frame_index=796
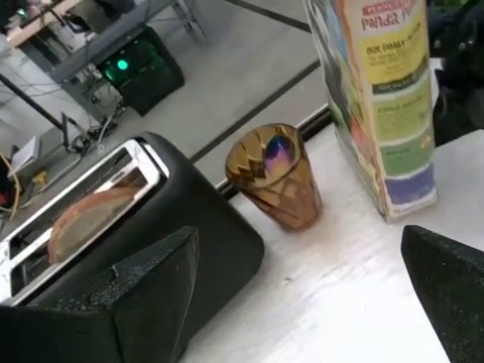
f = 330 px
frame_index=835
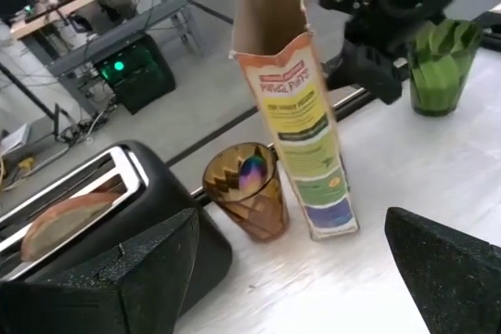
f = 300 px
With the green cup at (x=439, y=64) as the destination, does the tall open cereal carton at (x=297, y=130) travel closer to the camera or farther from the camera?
farther
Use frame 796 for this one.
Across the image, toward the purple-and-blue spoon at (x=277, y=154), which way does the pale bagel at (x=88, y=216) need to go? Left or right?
right
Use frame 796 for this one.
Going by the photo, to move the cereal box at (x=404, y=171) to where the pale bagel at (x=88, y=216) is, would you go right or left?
left
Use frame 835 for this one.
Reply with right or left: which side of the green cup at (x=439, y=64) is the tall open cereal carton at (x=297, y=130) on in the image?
left
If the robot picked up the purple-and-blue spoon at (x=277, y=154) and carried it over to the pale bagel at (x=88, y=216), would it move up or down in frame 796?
down
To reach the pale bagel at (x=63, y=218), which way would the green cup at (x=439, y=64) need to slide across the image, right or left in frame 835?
left
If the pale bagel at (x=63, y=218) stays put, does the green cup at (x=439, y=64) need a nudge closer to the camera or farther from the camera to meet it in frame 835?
closer
